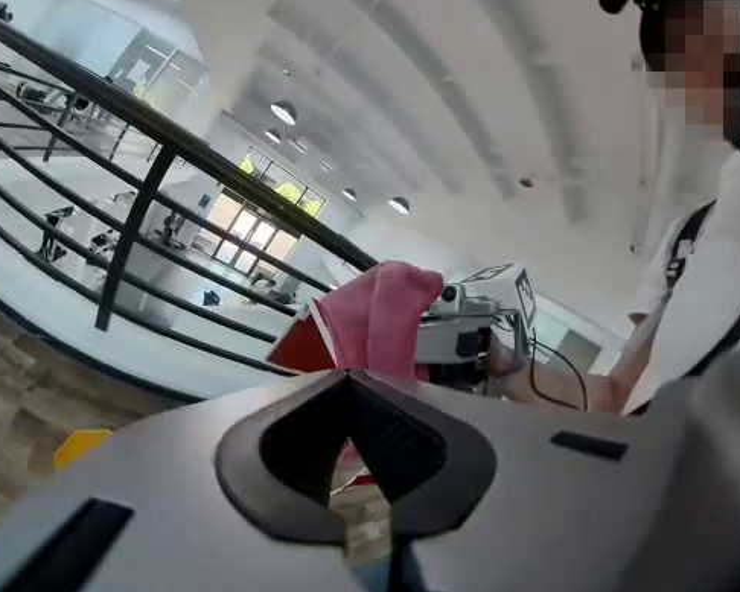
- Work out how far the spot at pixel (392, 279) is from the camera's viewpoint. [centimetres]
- Relative to the camera, the spot at pixel (392, 279) sits at a depth of 14.4 centimetres.
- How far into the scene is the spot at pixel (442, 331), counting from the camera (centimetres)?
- The camera is separated from the spot at pixel (442, 331) by 18.8 centimetres.
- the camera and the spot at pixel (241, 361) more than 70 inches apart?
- no
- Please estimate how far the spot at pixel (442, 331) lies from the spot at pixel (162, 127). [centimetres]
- The estimated distance from the spot at pixel (162, 127) to the spot at pixel (442, 331) is 91.7 centimetres.
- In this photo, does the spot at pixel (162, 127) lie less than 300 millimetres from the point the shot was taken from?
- no
